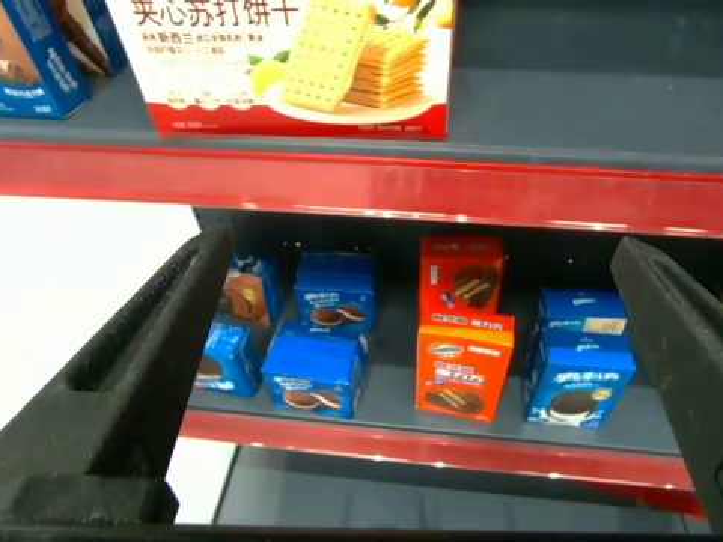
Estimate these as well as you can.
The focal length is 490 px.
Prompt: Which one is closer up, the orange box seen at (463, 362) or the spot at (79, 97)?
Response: The spot at (79, 97), by the look of it.

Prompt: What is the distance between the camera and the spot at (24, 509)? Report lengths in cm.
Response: It's roughly 6.4 cm from the lens.

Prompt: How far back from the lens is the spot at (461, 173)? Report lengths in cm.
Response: The camera is 33.3 cm from the spot at (461, 173).

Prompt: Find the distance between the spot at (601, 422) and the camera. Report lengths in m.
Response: The spot at (601, 422) sits about 0.653 m away.

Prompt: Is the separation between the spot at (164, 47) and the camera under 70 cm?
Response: yes

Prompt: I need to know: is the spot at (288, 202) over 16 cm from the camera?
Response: yes

